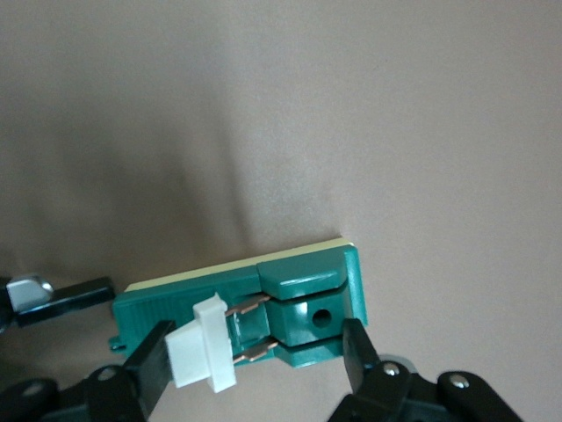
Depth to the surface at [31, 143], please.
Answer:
16.2 centimetres
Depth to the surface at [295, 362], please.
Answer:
14.9 centimetres
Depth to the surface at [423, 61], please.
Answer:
19.3 centimetres
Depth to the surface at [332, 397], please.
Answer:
20.5 centimetres
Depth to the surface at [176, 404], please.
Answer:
18.9 centimetres
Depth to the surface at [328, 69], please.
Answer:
18.4 centimetres
